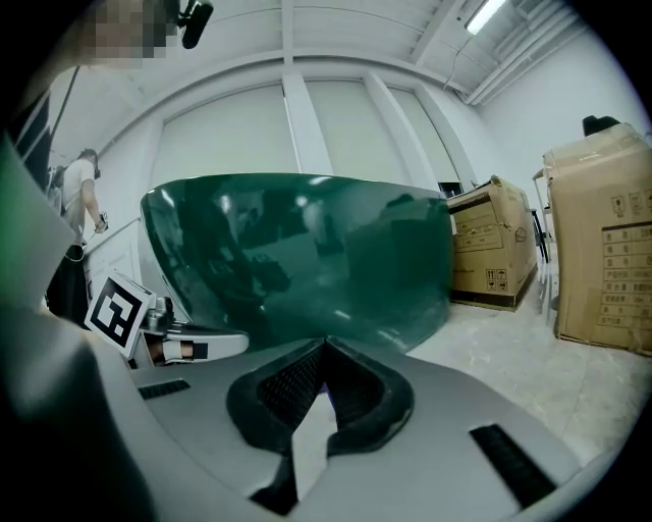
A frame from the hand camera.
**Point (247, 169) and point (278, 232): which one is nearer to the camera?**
Point (278, 232)

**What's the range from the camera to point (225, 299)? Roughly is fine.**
26 centimeters

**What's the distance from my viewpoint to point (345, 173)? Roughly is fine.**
114 centimeters

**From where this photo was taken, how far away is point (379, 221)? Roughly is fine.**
35 centimeters

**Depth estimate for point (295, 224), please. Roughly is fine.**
29 centimeters

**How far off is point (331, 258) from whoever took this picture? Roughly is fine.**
32 centimeters

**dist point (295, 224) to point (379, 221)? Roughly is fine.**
20 centimeters

